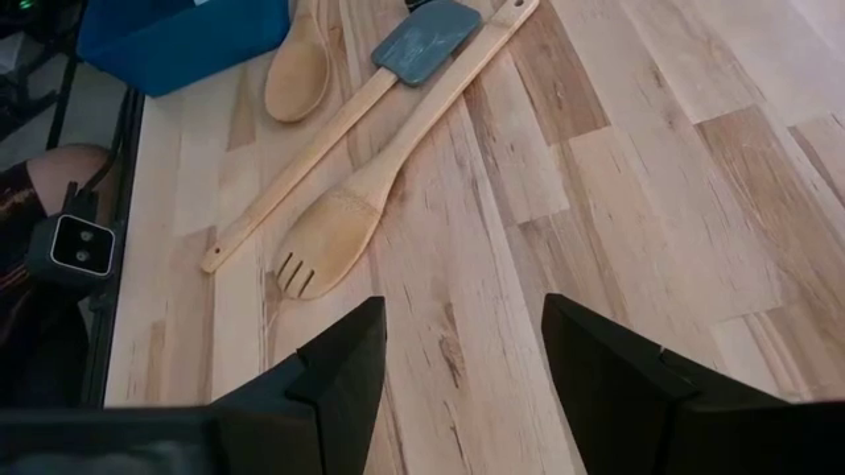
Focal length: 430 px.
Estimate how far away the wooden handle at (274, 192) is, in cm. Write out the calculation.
True span ≈ 21.7 cm
Edges: (202, 268), (390, 71)
Apparent span = √((390 - 202)² + (268 - 71)²) = 272 px
Depth = focal length · true span / apparent span = 430 · 21.7 / 272 = 34.3 cm
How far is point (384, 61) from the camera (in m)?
0.356
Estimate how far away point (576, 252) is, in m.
0.259
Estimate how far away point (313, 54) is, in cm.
39.0
